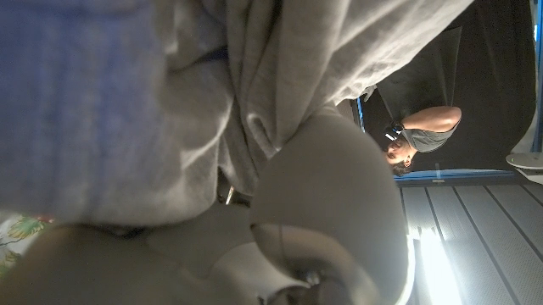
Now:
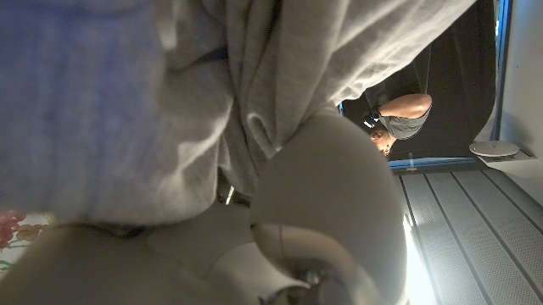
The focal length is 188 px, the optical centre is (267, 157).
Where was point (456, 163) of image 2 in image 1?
[490, 175]
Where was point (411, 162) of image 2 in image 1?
[438, 173]
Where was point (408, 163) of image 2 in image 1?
[434, 174]
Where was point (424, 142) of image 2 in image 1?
[452, 154]
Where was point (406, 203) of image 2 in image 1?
[432, 217]
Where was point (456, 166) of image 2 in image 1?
[491, 179]
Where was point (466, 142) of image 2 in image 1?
[502, 154]
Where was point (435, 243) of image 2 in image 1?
[467, 261]
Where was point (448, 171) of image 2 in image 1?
[481, 184]
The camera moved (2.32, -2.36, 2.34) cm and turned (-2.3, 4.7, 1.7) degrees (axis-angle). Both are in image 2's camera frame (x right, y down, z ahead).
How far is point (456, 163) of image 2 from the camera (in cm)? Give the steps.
Same point in image 1: (490, 175)
Lens distortion: small
With the camera's turn undone = (490, 175) rotated by (2.3, -4.7, -1.7) degrees = (456, 160)
Disparity in y = 160 - 163 = -3 px, too small to triangulate
Estimated depth ~ 174.2 cm
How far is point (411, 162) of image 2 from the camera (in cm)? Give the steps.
Same point in image 1: (438, 173)
Lens distortion: small
With the camera's turn undone = (438, 173) rotated by (2.3, -4.7, -1.7) degrees = (412, 160)
Disparity in y = 160 - 162 = -2 px, too small to triangulate
Estimated depth ~ 191.7 cm
